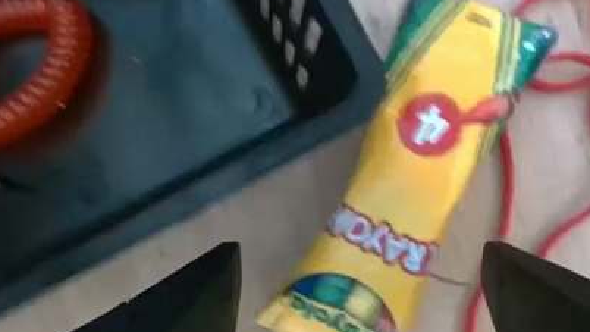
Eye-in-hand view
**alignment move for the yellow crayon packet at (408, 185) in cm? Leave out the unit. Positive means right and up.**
[1.0, 1.7]

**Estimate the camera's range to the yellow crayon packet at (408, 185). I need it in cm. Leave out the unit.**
10.5

